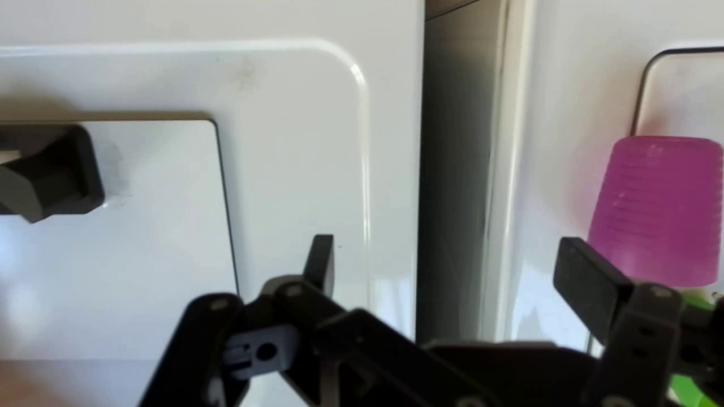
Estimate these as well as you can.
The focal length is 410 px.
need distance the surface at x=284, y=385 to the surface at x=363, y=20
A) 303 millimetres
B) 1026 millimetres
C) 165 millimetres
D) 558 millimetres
A
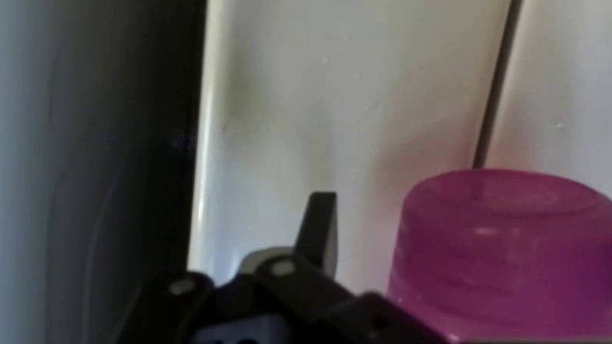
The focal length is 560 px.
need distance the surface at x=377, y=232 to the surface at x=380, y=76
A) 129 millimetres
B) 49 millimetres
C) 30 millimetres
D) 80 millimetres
B
